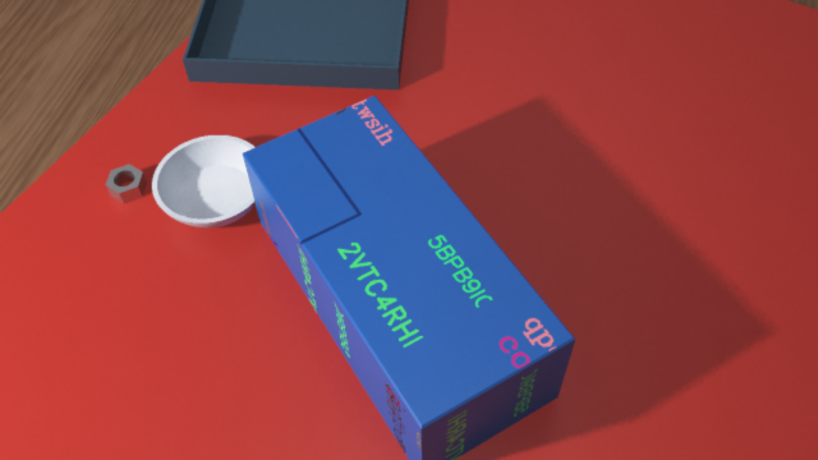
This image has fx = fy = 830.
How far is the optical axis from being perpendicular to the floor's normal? About 54°
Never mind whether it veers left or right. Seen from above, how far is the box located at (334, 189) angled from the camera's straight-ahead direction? About 30°
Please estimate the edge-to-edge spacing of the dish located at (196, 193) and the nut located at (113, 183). About 0.011 m
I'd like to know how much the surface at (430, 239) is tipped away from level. About 0°
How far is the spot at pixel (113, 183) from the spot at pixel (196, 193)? About 0.040 m
